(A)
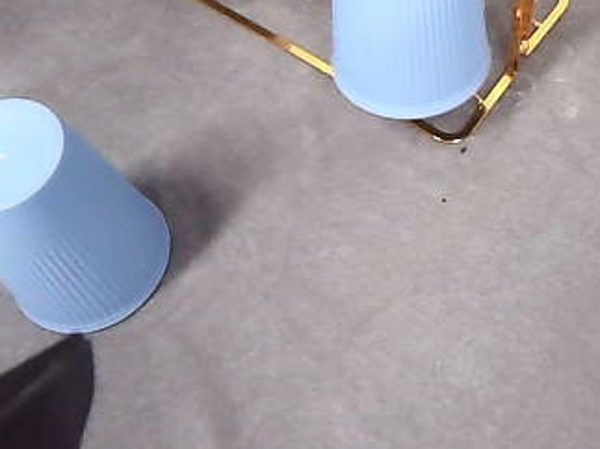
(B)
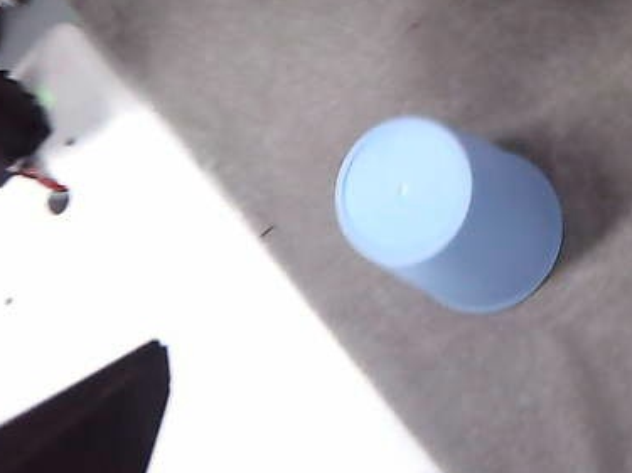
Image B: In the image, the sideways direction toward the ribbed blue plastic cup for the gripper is right.
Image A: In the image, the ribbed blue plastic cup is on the left.
